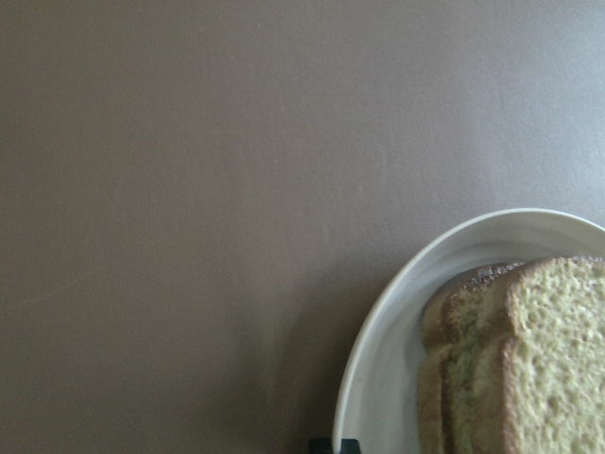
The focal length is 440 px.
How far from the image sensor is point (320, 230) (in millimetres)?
181

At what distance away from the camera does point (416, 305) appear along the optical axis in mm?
183

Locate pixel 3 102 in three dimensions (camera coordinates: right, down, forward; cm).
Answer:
(-10.3, -4.4, 15.0)

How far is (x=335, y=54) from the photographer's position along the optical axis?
200mm

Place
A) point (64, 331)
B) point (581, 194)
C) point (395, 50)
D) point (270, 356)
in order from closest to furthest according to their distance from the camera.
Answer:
point (64, 331)
point (270, 356)
point (395, 50)
point (581, 194)

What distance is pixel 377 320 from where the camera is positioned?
0.170m

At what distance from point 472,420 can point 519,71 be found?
18.5cm

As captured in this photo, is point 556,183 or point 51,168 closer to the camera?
point 51,168

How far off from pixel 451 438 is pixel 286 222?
9.9 centimetres

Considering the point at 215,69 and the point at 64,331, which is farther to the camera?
the point at 215,69

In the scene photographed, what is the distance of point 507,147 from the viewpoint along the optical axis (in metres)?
0.224

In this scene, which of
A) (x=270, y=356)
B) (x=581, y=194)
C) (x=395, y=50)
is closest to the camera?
(x=270, y=356)

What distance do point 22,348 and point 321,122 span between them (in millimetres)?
139

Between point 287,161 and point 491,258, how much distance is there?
0.102 meters

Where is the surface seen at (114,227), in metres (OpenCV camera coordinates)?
(-0.066, -0.001, 0.155)

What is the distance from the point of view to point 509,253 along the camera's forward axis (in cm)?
20.1

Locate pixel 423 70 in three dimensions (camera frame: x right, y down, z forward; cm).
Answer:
(5.9, -7.8, 21.6)

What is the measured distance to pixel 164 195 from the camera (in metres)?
0.163

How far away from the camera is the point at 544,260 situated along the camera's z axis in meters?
0.161

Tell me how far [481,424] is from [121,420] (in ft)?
0.391

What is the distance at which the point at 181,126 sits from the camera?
170mm

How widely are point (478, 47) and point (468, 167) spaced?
0.227ft

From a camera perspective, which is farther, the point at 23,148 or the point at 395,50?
the point at 395,50
